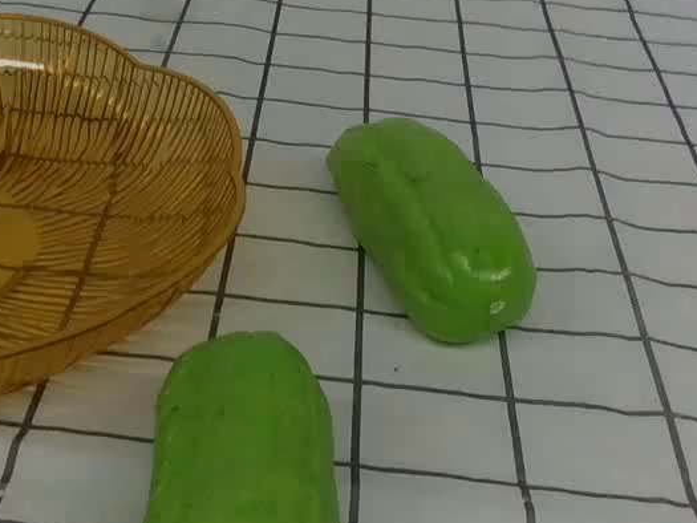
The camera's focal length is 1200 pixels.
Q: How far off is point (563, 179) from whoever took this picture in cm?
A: 51.9 cm
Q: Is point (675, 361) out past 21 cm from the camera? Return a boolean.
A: true
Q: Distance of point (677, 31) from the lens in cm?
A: 68.6 cm
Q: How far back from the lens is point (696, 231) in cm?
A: 49.1 cm
